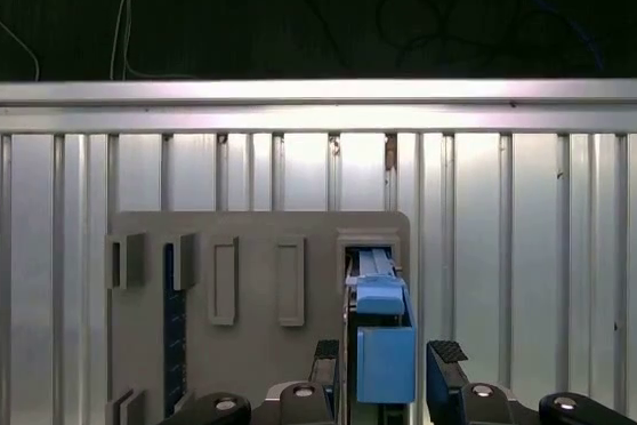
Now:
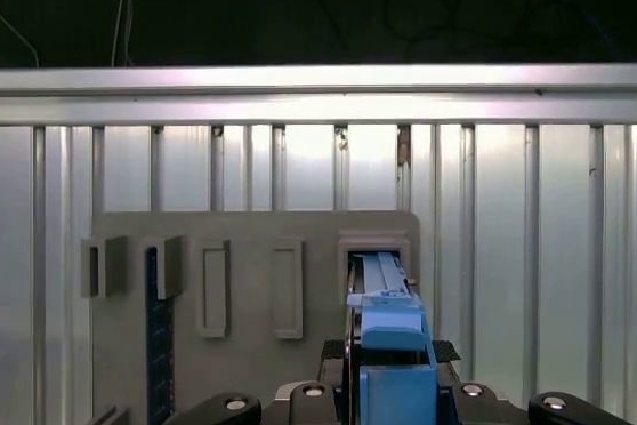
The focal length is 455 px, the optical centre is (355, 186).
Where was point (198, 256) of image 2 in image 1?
[209, 251]
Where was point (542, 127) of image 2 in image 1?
[515, 135]
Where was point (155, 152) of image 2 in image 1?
[165, 158]
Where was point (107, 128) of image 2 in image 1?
[122, 136]
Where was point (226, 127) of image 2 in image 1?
[230, 135]
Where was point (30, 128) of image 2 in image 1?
[51, 136]
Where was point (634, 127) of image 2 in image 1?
[596, 136]
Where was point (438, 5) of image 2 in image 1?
[429, 14]
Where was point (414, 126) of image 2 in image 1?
[400, 134]
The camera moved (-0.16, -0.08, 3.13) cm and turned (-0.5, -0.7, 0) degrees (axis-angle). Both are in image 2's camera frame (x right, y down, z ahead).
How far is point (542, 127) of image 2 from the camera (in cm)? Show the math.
Same point in image 1: (515, 135)
Lens distortion: small
Corrected for the turn = (515, 135) rotated by (0.5, 0.7, 0) degrees = (521, 131)
Parallax in x = 521 - 542 = -21 px
Pixels from centre = 521 - 355 = 166 px
Depth = (focal length × move right - pixels from centre × move ahead) / parallax = (455 × (-0.16) - 166 × 3.13) / (-21) = (-72.8 - 519.58) / (-21) = -592.38 / (-21) = 28.2 cm
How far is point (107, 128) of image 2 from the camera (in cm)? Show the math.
Same point in image 1: (122, 136)
Lens distortion: small
Corrected for the turn = (122, 136) rotated by (0.5, 0.7, 0) degrees = (129, 132)
Parallax in x = 129 - 107 = 22 px
Pixels from centre = 129 - 355 = -226 px
Depth = (focal length × move right - pixels from centre × move ahead) / parallax = (455 × (-0.16) - (-226) × 3.13) / 22 = (-72.8 - (-707.38)) / 22 = 634.58 / 22 = 28.8 cm
